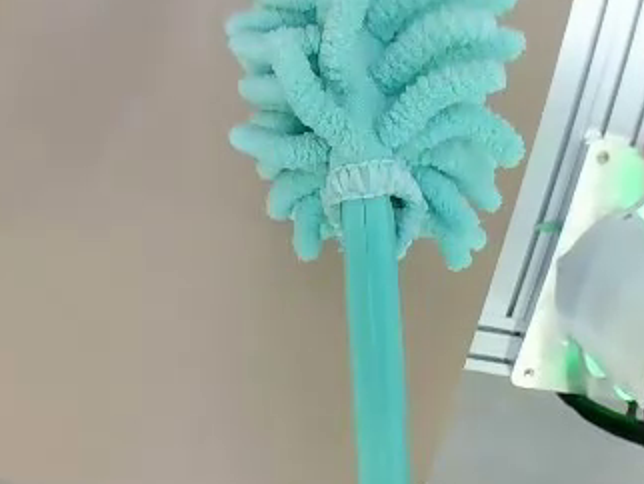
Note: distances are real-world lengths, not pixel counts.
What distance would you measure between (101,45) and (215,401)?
0.826 feet

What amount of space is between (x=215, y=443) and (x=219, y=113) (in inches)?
9.39

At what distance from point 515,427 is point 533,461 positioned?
116 mm

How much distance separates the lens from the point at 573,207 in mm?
589

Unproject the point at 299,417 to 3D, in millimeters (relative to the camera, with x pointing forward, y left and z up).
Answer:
(504, 17, -124)

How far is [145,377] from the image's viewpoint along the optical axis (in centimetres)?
48.8

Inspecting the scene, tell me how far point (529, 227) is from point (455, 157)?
484 mm

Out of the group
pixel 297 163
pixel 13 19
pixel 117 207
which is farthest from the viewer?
pixel 117 207

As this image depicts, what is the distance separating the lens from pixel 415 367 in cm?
49.3

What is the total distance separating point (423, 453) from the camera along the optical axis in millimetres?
521

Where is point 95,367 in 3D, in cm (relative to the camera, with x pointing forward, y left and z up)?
(48.3, 15.8, -8.4)

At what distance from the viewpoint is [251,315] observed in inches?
18.66

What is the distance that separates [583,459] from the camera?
159.5 cm

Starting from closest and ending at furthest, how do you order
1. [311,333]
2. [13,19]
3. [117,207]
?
[13,19] < [117,207] < [311,333]

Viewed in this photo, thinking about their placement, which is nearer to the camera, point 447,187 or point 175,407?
point 447,187

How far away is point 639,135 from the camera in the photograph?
1.882ft

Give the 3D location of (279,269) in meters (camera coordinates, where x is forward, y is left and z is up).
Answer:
(0.463, 0.027, -0.017)

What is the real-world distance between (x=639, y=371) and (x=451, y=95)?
41.4 centimetres

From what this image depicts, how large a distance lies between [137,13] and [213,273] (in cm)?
17.0

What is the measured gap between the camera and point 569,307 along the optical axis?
60.3 cm

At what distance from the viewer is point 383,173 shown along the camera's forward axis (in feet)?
0.43

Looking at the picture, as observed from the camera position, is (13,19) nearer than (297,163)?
No

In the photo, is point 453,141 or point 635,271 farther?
point 635,271
